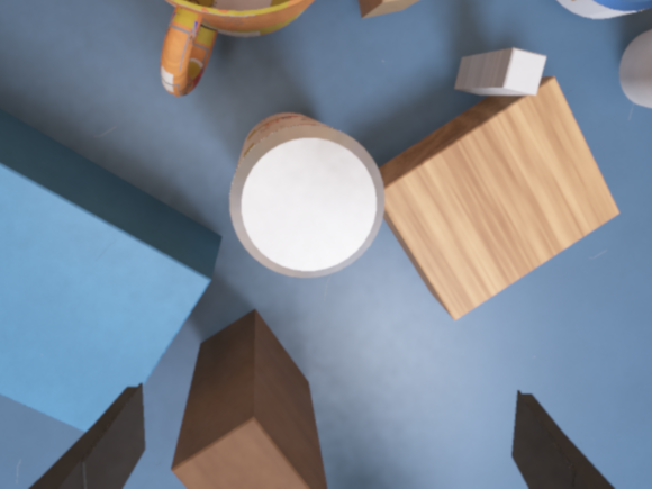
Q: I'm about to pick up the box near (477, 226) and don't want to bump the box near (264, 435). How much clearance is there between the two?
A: 4 inches.
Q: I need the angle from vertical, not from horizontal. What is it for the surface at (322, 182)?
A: 90 deg.
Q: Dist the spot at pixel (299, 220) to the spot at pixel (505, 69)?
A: 5 inches.
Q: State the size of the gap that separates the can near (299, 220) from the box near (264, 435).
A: 3 inches.
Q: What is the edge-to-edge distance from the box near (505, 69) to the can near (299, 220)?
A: 3 inches.
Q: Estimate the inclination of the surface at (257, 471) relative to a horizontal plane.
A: 0 deg.
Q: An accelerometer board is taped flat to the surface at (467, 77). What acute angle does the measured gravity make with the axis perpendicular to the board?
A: 90 deg.
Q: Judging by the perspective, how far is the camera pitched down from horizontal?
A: 73 deg.
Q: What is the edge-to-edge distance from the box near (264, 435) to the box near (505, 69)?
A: 7 inches.
